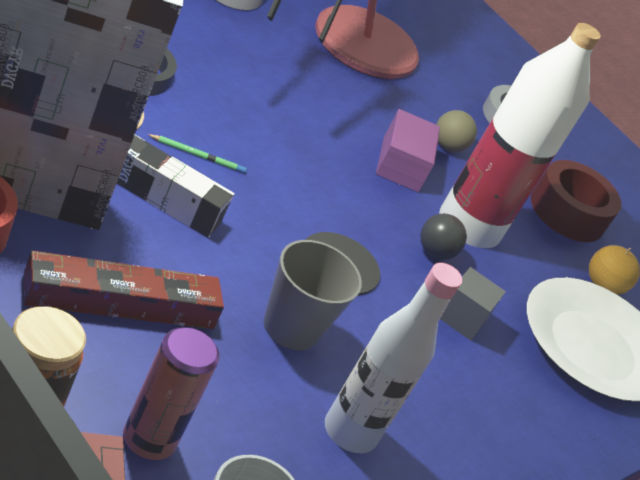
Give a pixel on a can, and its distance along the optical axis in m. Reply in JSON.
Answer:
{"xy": [170, 393], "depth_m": 1.157}

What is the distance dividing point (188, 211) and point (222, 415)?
274 millimetres

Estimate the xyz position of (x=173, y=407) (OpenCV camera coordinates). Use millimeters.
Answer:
(-130, 149, 1168)

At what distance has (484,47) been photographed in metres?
2.055

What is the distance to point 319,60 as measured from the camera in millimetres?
1843

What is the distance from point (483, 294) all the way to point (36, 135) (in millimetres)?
535

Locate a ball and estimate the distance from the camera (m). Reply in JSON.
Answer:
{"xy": [443, 236], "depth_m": 1.573}

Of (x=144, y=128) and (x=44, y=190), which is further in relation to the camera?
(x=144, y=128)

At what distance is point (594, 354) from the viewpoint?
158.5cm

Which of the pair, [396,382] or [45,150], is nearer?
[396,382]

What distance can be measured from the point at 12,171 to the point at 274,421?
1.234 ft

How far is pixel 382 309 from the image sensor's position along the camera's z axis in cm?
150.3

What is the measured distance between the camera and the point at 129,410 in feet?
4.117

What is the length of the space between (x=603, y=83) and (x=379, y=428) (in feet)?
8.326

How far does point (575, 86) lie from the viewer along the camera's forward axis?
4.974 ft

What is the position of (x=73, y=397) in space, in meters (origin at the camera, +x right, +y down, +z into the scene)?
(-0.233, 0.149, 1.241)

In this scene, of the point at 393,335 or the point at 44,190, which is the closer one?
the point at 393,335

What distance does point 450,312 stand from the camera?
1518 mm

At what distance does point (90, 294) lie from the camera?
1.306 meters
